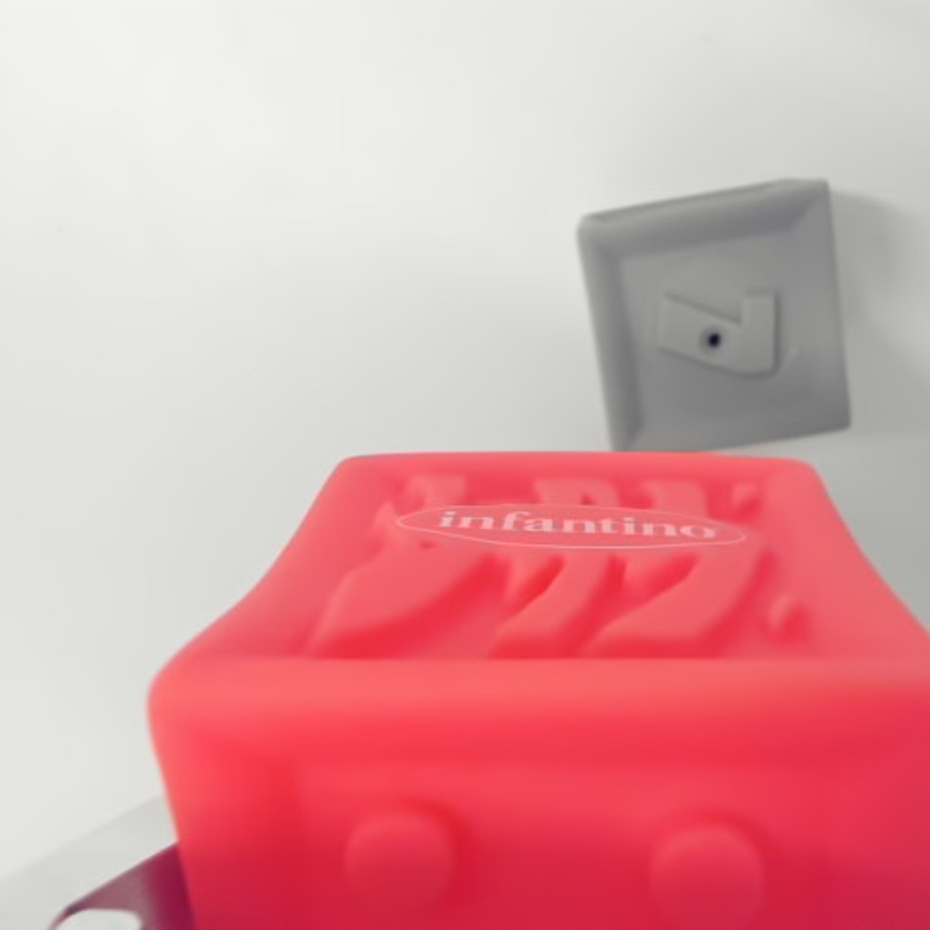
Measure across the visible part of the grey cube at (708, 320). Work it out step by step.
Physical size: about 5.4 cm
Edges: (597, 339), (838, 300)
Size in pixels = sqrt((838 - 597)^2 + (339 - 300)^2) = 244 px
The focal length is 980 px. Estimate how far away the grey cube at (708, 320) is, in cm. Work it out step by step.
Distance = focal length * physical size / size in pixels = 980 * 5.4 / 244 = 21.7 cm
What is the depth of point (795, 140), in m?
0.25
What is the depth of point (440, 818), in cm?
7.0
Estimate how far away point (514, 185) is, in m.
0.26
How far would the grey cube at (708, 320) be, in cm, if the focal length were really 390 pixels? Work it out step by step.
Distance = focal length * physical size / size in pixels = 390 * 5.4 / 244 = 8.6 cm
